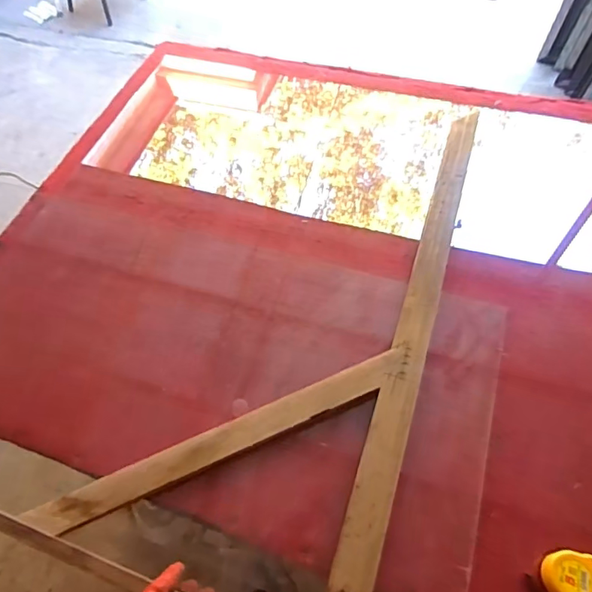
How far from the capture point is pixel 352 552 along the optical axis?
66.0 cm

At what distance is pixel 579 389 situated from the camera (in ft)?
2.778

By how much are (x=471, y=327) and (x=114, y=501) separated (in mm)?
703

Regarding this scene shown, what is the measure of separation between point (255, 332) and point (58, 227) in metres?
0.528

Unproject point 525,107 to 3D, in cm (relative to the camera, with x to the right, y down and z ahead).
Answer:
(58.2, -47.9, 129.2)

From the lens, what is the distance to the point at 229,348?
0.891m

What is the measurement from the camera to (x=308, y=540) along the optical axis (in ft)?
2.265

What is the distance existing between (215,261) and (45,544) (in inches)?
23.55

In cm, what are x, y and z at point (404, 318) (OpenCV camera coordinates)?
(19.8, 4.4, 88.8)

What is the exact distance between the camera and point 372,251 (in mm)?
1026

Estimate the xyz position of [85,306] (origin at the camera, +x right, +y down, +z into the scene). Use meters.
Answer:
(-0.419, 0.020, 0.907)

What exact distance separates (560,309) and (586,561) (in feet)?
1.519

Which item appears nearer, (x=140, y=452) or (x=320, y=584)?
(x=320, y=584)

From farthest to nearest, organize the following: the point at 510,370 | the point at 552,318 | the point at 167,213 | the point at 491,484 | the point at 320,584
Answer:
the point at 167,213, the point at 552,318, the point at 510,370, the point at 491,484, the point at 320,584

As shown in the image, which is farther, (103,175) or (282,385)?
(103,175)

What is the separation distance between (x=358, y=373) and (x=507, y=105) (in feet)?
2.922

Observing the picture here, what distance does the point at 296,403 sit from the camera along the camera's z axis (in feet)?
2.577

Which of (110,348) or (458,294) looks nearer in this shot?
(110,348)

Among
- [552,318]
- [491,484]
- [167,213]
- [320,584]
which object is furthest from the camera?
[167,213]

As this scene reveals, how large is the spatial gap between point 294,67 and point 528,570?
4.377ft

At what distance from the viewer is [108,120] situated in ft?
4.090

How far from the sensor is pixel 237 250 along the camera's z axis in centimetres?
101.9

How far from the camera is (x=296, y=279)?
0.974 metres
